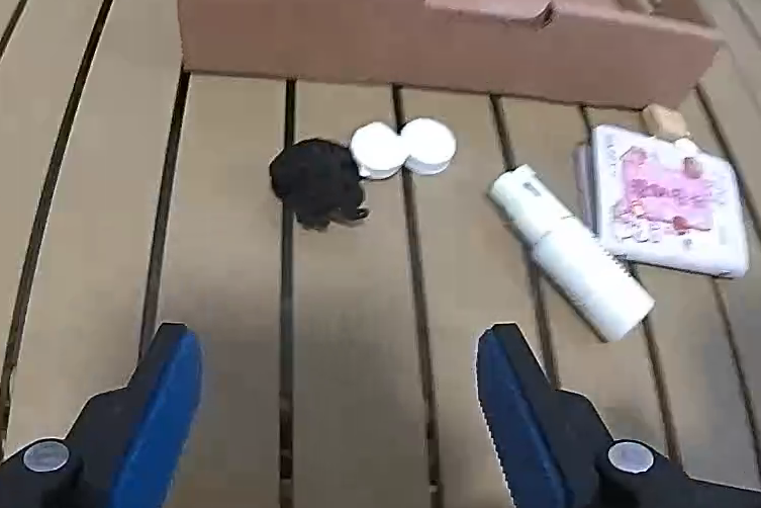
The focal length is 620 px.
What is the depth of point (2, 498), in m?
0.063
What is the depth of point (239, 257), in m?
0.265
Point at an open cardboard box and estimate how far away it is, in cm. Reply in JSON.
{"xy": [442, 29], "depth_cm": 30.2}
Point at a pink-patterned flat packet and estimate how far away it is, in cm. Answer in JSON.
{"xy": [670, 200], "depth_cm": 29.5}
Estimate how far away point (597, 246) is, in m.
0.264
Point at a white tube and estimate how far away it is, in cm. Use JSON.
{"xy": [569, 252], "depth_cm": 26.4}
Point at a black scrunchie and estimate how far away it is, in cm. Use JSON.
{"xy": [314, 179], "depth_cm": 26.6}
